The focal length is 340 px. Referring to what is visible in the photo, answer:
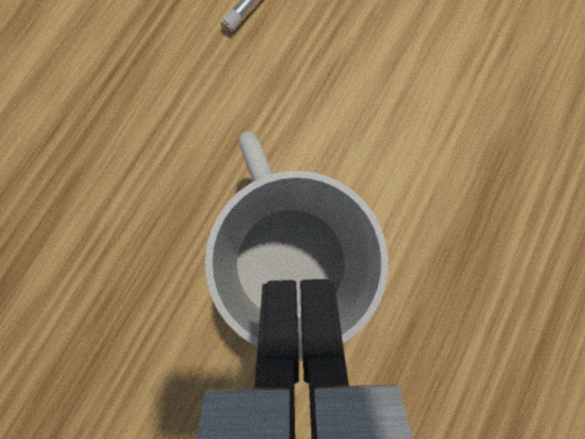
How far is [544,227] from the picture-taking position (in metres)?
0.243

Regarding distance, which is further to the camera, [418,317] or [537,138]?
[537,138]

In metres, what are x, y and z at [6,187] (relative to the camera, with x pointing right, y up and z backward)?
(-0.197, 0.022, -0.233)

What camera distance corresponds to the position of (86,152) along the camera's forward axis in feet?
0.784

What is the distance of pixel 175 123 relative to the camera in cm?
24.4

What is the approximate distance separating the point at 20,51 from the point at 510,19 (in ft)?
1.220

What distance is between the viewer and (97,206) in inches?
9.20

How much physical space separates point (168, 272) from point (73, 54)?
0.176 m

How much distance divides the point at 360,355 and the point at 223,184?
14.9 cm

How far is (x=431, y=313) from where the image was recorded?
0.232 metres

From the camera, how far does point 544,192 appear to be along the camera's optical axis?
24.7cm

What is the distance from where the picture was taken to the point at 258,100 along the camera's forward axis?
24.9cm

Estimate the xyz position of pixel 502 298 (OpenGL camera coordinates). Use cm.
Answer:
(14.5, -5.5, -23.5)

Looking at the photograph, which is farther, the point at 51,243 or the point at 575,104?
the point at 575,104

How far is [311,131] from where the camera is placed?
247mm

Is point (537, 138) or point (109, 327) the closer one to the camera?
point (109, 327)

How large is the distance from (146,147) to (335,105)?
140 mm
